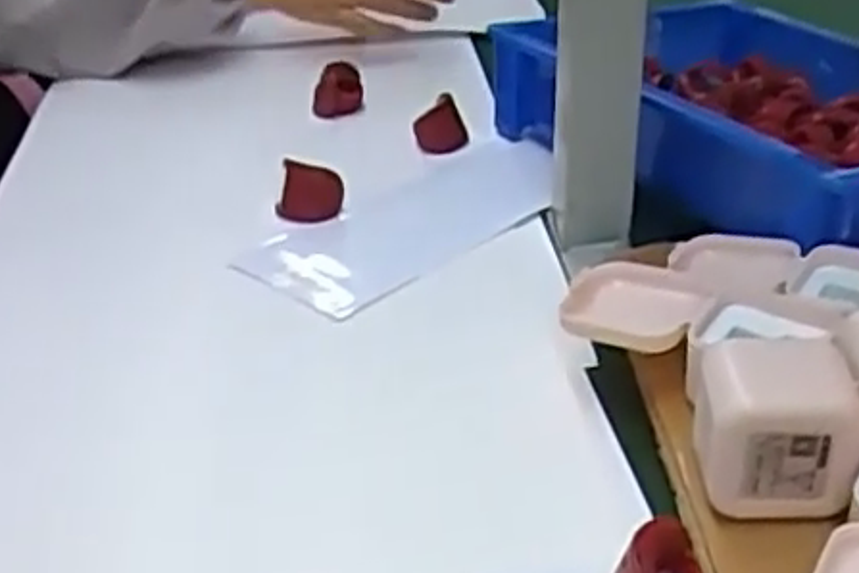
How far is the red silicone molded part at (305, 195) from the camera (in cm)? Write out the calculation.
Edge pixels: (276, 204), (343, 204)
Actual size: about 3.8 cm
Apparent size = 343 - 276 = 67 px
Focal length: about 1170 px
Depth = focal length * actual size / apparent size = 1170 * 3.8 / 67 = 66.4 cm
